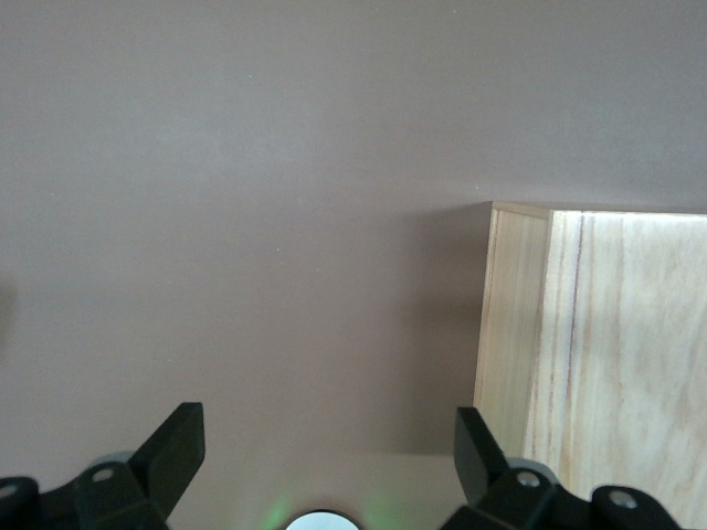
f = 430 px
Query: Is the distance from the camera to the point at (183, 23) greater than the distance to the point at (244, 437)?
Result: nope
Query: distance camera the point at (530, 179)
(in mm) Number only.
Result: 609
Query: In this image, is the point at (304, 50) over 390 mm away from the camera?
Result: yep
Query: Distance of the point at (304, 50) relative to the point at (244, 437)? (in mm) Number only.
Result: 598
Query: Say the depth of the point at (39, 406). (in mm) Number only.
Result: 695
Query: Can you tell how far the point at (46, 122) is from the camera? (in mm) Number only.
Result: 612
